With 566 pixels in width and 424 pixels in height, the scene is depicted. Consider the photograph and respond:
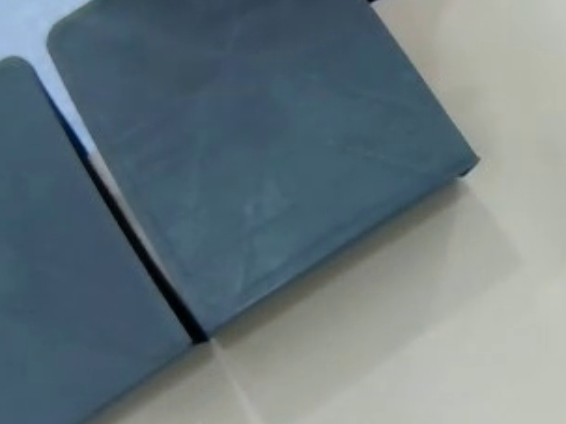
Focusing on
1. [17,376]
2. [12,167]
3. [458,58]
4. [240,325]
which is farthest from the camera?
[458,58]

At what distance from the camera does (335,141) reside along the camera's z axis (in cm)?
44.8

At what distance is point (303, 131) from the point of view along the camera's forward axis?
45.1cm

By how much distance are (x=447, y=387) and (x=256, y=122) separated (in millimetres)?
222

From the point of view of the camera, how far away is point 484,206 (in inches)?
19.31

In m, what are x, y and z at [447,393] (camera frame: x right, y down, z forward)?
(0.110, 0.124, 0.441)

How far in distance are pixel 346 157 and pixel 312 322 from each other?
0.395ft

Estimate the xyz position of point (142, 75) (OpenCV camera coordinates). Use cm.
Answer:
(-10.0, -9.5, 46.5)

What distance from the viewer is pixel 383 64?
45.8 centimetres

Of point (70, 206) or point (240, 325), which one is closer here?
point (70, 206)

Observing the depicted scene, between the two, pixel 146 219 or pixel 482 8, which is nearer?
pixel 146 219

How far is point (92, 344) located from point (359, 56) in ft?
0.864

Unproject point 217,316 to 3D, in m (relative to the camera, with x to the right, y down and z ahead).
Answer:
(-0.042, 0.066, 0.425)

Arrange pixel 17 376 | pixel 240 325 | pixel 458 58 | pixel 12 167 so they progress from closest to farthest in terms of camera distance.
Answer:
pixel 17 376 → pixel 12 167 → pixel 240 325 → pixel 458 58

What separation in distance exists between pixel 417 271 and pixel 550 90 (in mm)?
193

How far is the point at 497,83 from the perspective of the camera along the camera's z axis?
0.531 m

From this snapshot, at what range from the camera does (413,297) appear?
1.550 feet

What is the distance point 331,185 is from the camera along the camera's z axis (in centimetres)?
44.1

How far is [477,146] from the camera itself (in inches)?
20.14

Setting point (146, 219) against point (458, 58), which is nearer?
point (146, 219)

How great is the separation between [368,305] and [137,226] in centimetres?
17.2

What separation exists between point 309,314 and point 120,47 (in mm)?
235

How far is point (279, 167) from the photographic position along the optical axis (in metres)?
0.446
